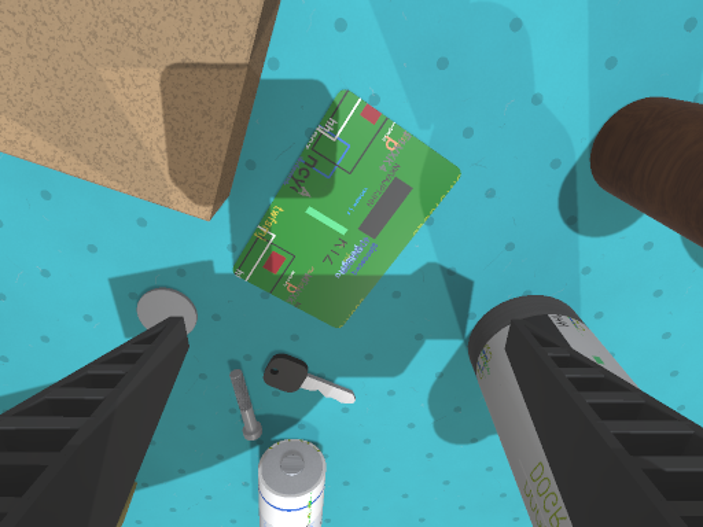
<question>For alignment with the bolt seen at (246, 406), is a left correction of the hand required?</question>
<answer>yep</answer>
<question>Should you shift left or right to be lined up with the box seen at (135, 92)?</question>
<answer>left</answer>
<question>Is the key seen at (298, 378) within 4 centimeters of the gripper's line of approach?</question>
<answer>nope</answer>
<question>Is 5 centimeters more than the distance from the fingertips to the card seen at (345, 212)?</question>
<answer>nope</answer>
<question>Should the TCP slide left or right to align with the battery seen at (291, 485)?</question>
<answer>left</answer>
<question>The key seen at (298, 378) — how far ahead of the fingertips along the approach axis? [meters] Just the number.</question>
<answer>0.061</answer>
